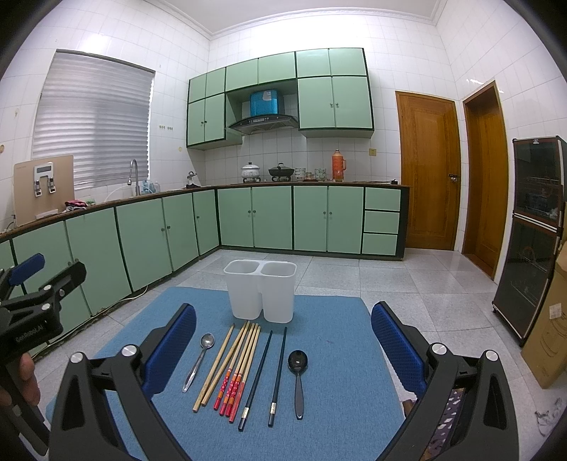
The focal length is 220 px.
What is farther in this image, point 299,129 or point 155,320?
point 299,129

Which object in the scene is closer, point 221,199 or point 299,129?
point 299,129

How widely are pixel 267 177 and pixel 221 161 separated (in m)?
0.770

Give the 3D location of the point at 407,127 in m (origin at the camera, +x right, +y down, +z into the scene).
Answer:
(1.537, -1.412, 2.101)

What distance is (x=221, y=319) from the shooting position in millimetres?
473

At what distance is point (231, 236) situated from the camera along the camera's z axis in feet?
8.479

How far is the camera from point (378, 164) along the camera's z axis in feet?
7.726

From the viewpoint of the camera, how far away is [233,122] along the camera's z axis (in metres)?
2.475

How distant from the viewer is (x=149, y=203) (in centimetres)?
153.2

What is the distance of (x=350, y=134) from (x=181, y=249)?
2.198 m

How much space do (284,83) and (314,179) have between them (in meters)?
1.231

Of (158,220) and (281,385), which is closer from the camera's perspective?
(281,385)

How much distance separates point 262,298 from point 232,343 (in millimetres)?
116

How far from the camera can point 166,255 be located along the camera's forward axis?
174.3 centimetres

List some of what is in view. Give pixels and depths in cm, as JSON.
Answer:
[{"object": "silver spoon", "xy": [198, 358], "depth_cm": 33.9}, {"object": "blue mat", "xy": [337, 355], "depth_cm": 35.5}, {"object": "white two-compartment holder", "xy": [260, 291], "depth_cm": 44.6}, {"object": "black spoon", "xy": [298, 370], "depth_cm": 31.8}]

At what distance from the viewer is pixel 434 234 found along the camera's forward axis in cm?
235.7

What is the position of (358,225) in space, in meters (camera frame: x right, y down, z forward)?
(0.756, -0.161, 2.105)

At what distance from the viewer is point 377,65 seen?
193.6cm
